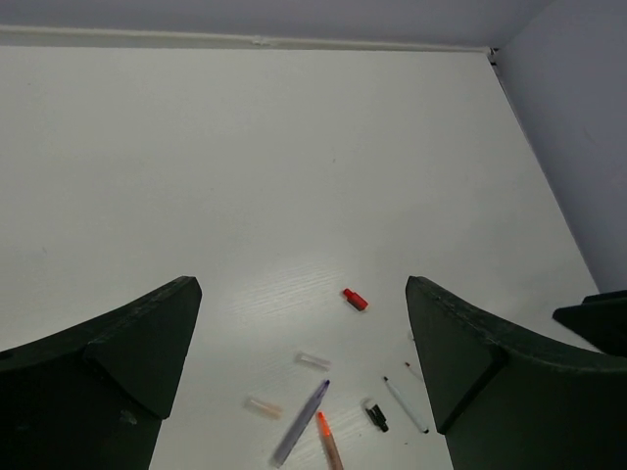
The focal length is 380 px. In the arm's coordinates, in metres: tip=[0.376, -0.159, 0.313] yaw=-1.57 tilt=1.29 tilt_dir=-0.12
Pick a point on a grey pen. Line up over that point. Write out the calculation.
Grey pen: pixel (297, 428)
Going straight down, the gripper lands at: (204, 353)
Gap right in the image ≈ 0.108 m
Gap up in the image ≈ -0.077 m
Image right, in the arm's axes = (cos(yaw), sin(yaw)) = (cos(-1.57), sin(-1.57)) = (0.001, -1.000)
Image up, in the arm's axes = (-sin(yaw), cos(yaw)) = (1.000, 0.001)
Move = gap right × image right + gap up × image up = 0.108 × (0.001, -1.000) + (-0.077) × (1.000, 0.001) = (-0.077, -0.108) m
Goal = tip + move = (0.376, -0.159) + (-0.077, -0.108) = (0.299, -0.267) m
Length of the move = √((-0.077)² + (-0.108)²) = 0.133 m
Lined up already (within 0.02 m)? 0.133 ≥ 0.02, so no
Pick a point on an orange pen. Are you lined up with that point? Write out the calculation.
Orange pen: pixel (327, 438)
Going straight down, the gripper lands at: (204, 353)
Gap right in the image ≈ 0.143 m
Gap up in the image ≈ -0.088 m
Image right, in the arm's axes = (cos(yaw), sin(yaw)) = (cos(-1.57), sin(-1.57)) = (0.001, -1.000)
Image up, in the arm's axes = (-sin(yaw), cos(yaw)) = (1.000, 0.001)
Move = gap right × image right + gap up × image up = 0.143 × (0.001, -1.000) + (-0.088) × (1.000, 0.001) = (-0.088, -0.143) m
Goal = tip + move = (0.376, -0.159) + (-0.088, -0.143) = (0.288, -0.302) m
Length of the move = √((-0.088)² + (-0.143)²) = 0.168 m
Lined up (within 0.02 m)? 0.168 ≥ 0.02, so no
